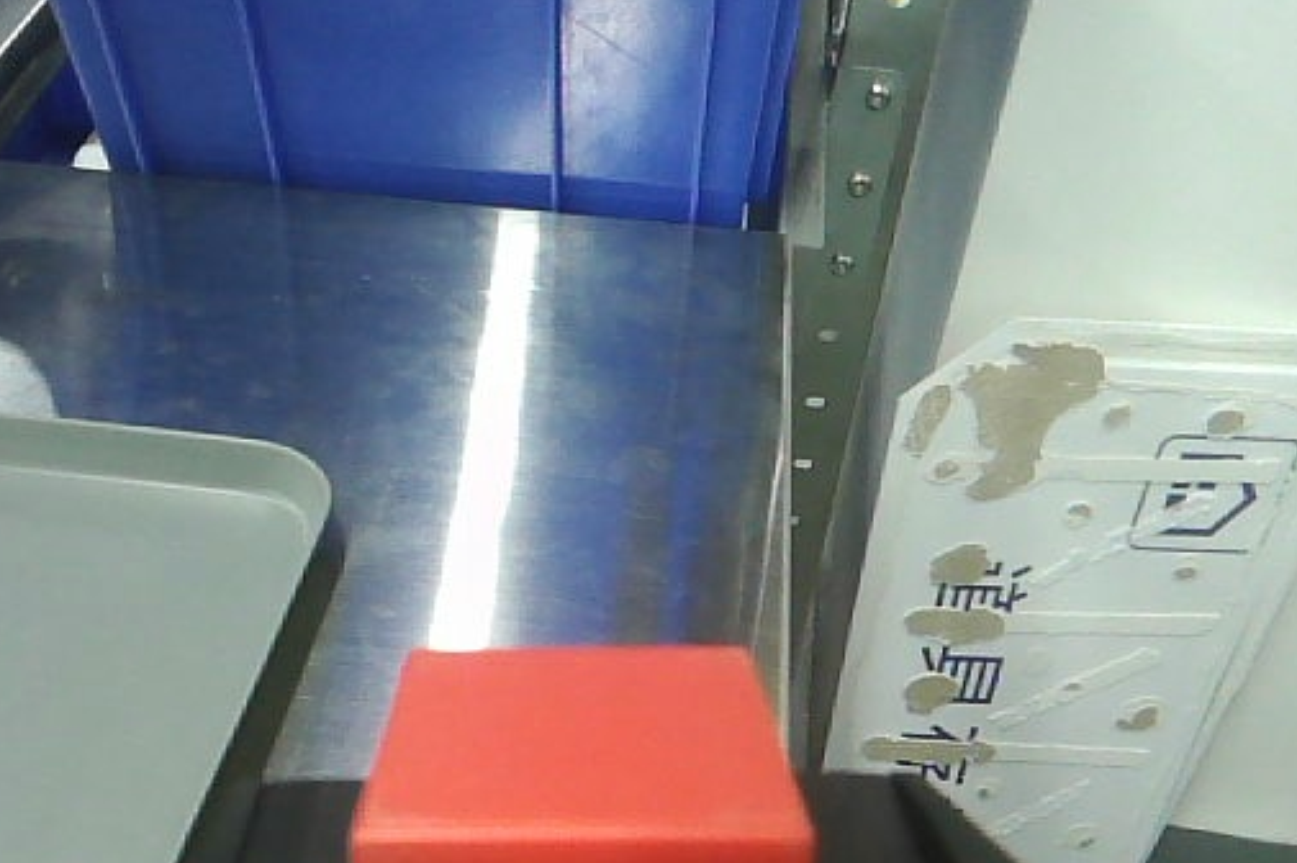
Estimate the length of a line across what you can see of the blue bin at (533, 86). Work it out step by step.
Physical size ≈ 31.5 cm
Endpoints: (86, 86), (784, 86)
Size in pixels = 784 − 86 = 698 px
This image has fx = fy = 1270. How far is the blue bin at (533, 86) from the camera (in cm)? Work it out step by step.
Distance = focal length × physical size / size in pixels = 1270 × 31.5 / 698 = 57.3 cm
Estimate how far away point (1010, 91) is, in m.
0.73
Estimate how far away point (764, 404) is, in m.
0.47
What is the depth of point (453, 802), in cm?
8.9
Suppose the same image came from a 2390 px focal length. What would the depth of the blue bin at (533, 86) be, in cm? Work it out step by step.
Distance = focal length × physical size / size in pixels = 2390 × 31.5 / 698 = 107.9 cm
